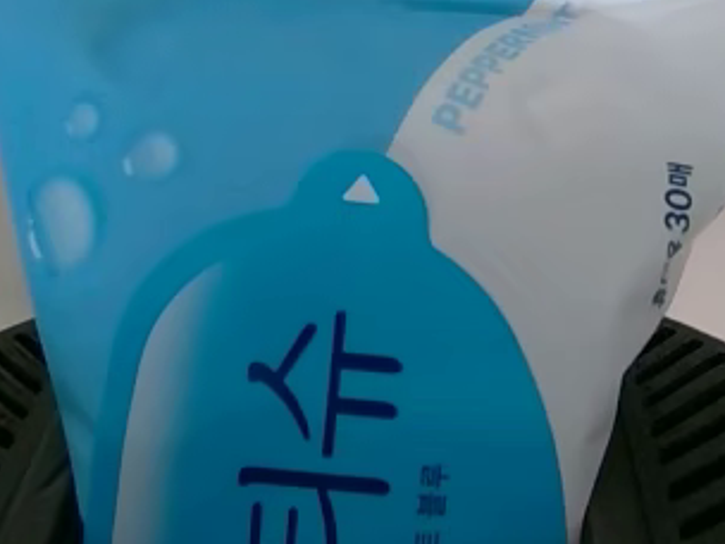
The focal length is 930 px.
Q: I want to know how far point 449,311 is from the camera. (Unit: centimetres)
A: 8.8 centimetres.
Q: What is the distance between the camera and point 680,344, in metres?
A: 0.107 metres.
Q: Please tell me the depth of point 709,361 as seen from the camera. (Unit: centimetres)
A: 10.3 centimetres.
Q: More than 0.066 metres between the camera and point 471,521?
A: Yes.
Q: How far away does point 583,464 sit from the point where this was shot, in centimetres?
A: 9.1 centimetres.
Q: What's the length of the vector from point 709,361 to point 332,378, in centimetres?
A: 4.5 centimetres.
